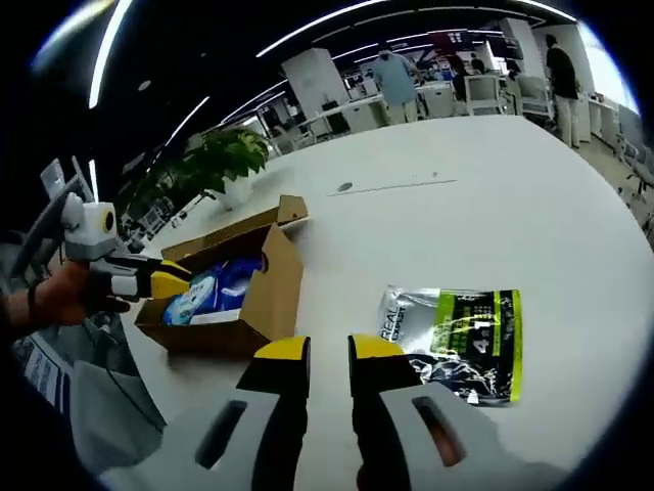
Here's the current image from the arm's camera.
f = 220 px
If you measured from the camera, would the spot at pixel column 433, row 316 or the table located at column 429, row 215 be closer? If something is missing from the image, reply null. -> The spot at pixel column 433, row 316
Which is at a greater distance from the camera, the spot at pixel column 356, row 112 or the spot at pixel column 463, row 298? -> The spot at pixel column 356, row 112
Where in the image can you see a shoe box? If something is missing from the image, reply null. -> column 268, row 297
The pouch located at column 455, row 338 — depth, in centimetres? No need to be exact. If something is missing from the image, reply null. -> 16 centimetres
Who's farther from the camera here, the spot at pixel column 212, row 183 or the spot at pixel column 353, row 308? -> The spot at pixel column 212, row 183
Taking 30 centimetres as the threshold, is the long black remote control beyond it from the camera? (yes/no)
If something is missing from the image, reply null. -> null
